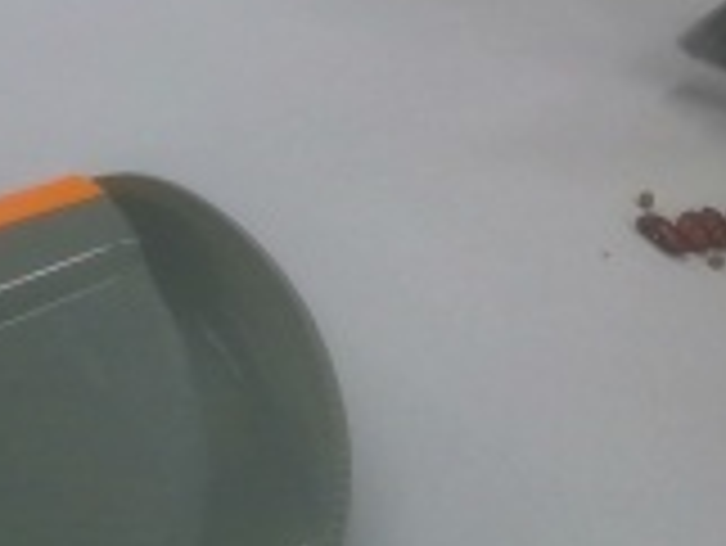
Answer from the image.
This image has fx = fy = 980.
range to the point at (20, 137) (mm)	264
front-most of the point at (142, 106), the point at (272, 462)	point at (272, 462)
distance from camera to the point at (87, 349) (mm)	210
distance the point at (696, 367) to the point at (87, 349) (mm)	147
the point at (696, 367) vs the point at (304, 503) depth delta (mm)	55
